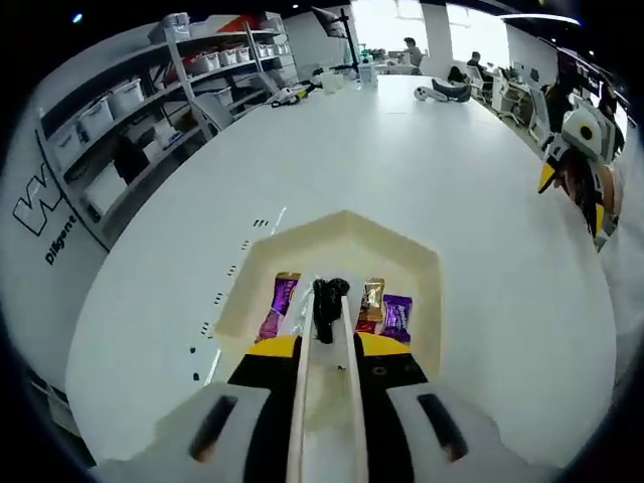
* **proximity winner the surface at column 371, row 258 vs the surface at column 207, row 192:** the surface at column 371, row 258
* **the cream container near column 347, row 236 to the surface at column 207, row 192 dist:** 35.8 centimeters
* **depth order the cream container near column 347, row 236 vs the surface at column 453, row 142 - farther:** the surface at column 453, row 142
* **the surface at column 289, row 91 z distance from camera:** 82.8 centimeters
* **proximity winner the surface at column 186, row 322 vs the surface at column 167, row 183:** the surface at column 186, row 322
